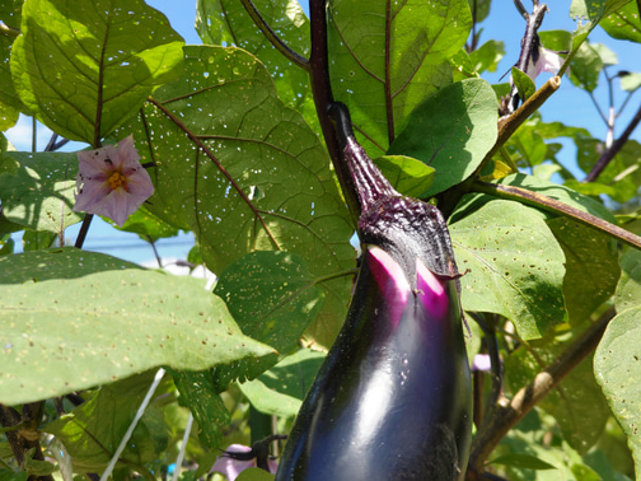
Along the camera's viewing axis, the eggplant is 11.0in out.
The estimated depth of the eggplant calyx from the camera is 12.6in.
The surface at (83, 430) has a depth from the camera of 16.0in.
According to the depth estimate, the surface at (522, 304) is 14.2in from the camera.
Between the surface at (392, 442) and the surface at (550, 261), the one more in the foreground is the surface at (392, 442).
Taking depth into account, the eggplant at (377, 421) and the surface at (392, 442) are 0.3in apart.
